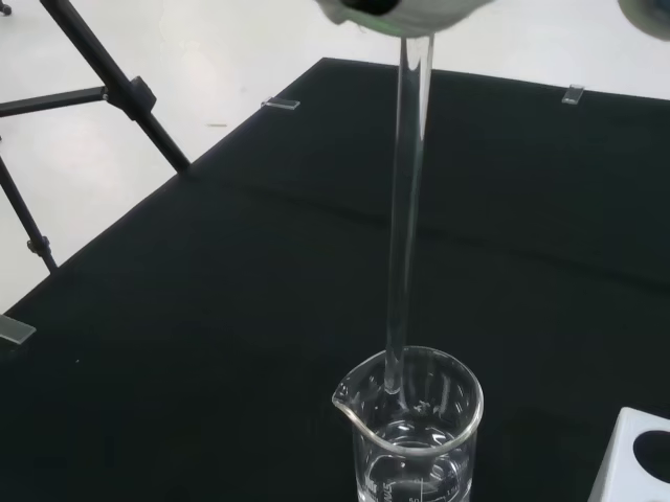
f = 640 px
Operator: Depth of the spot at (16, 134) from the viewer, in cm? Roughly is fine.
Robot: Approximately 225 centimeters
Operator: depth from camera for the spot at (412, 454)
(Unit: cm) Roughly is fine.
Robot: Approximately 29 centimeters
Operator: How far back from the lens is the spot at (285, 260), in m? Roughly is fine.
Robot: Approximately 0.55 meters
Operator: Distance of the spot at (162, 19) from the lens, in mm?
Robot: Approximately 2958 millimeters
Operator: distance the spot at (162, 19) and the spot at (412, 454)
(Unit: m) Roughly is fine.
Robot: Approximately 3.03 meters
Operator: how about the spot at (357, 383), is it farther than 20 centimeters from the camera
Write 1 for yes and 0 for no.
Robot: 1
